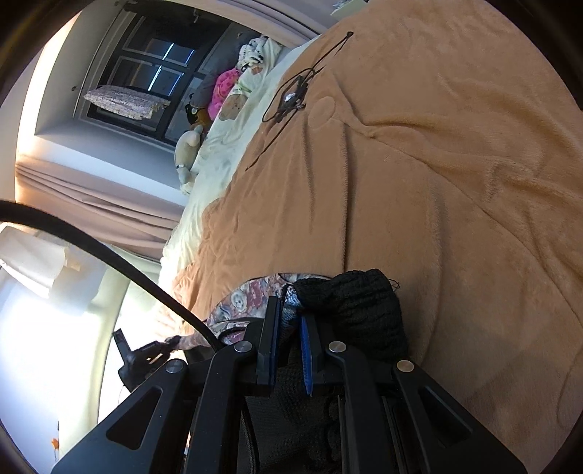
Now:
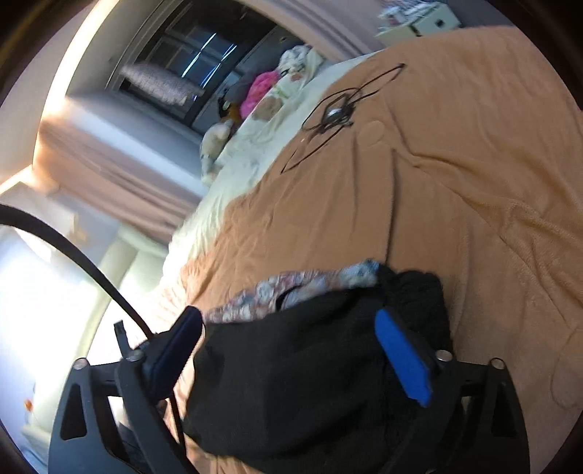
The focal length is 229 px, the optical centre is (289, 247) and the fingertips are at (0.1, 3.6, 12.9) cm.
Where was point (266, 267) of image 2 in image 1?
[238, 273]
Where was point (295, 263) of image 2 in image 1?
[262, 266]
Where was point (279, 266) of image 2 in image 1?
[249, 270]
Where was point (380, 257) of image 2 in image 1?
[338, 250]
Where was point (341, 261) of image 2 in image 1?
[303, 258]
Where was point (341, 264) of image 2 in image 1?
[303, 262]
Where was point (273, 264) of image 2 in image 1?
[243, 269]
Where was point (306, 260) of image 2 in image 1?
[271, 262]
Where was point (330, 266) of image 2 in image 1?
[293, 266]
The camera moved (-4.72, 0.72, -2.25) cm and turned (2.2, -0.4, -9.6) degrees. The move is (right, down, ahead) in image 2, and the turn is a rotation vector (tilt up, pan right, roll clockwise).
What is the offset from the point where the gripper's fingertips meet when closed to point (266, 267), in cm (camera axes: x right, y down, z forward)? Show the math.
Same point in image 1: (238, 273)
Lens distortion: small
Corrected for the turn = (238, 273) rotated by (-2.2, 0.4, 9.6) degrees = (235, 273)
Shift in x = 235 - 266 = -31 px
Pixels from centre = 235 - 289 = -54 px
Depth = (focal length * move right - pixels from centre * move ahead) / shift = (229 * (-4.72) - (-54) * (-2.25)) / (-31) = (-1080.88 - 121.5) / (-31) = -1202.38 / (-31) = 38.8 cm
Right of the camera = (x - centre x) * depth / focal length = (266 - 289) * 38.8 / 229 = -3.9 cm
Down from the camera = (y - centre y) * depth / focal length = (267 - 247) * 38.8 / 229 = 3.4 cm
From the fingertips = (right, down, depth) - fingertips = (-3.9, 3.4, 38.8) - (0.1, 3.6, 12.9) = (-4.0, -0.2, 25.9) cm
If I closed now, would that point be between the fingertips? no
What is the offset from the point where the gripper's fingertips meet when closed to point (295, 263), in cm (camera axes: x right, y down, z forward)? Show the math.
Same point in image 1: (262, 266)
Lens distortion: small
Corrected for the turn = (262, 266) rotated by (-2.2, 0.4, 9.6) degrees = (260, 270)
Shift in x = 260 - 295 = -35 px
Pixels from centre = 260 - 289 = -29 px
Depth = (focal length * move right - pixels from centre * move ahead) / shift = (229 * (-4.72) - (-29) * (-2.25)) / (-35) = (-1080.88 - 65.25) / (-35) = -1146.13 / (-35) = 32.7 cm
Right of the camera = (x - centre x) * depth / focal length = (295 - 289) * 32.7 / 229 = 0.9 cm
Down from the camera = (y - centre y) * depth / focal length = (263 - 247) * 32.7 / 229 = 2.3 cm
From the fingertips = (right, down, depth) - fingertips = (0.9, 2.3, 32.7) - (0.1, 3.6, 12.9) = (0.8, -1.3, 19.8) cm
If I closed now, would that point be between the fingertips? no
